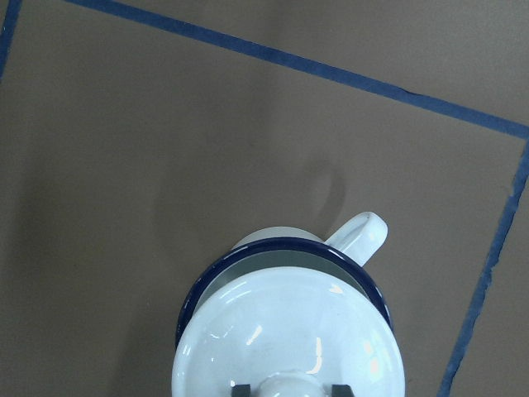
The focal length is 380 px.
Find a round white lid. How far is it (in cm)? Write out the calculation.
Location: (281, 332)
Endpoints: (184, 332), (391, 332)
Span in pixels = 391 - 184 = 207 px
True span ≈ 8.2 cm
Distance = focal length * true span / span in pixels = 380 * 8.2 / 207 = 15.1 cm
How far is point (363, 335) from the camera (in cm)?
14.9
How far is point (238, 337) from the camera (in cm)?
14.6
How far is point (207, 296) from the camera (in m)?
0.19
